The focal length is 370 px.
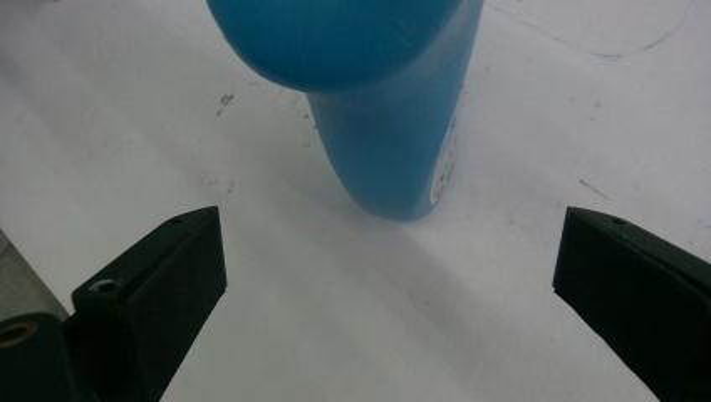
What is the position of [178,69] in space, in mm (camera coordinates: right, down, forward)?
(-119, -89, 245)

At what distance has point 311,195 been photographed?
20.8 cm

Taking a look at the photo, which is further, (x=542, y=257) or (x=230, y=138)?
(x=230, y=138)

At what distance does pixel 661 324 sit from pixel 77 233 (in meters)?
0.287

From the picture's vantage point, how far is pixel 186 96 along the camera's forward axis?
0.239m

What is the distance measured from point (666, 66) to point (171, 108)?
11.23 inches

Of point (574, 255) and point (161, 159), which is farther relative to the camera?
point (161, 159)

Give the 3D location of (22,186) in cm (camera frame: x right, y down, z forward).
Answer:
(-22.8, -0.9, 24.9)

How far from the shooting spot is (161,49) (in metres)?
0.252

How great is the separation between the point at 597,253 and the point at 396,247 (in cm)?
11.6

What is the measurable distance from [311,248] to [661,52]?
0.210 m

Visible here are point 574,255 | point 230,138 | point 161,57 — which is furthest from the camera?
point 161,57

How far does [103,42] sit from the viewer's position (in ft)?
0.865

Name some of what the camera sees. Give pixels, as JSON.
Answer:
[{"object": "blue bottle", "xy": [378, 109]}]

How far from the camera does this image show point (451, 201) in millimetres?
191

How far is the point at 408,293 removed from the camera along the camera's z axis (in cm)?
18.6

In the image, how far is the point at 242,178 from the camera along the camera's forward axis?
218 mm

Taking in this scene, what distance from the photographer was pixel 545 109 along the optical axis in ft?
0.631
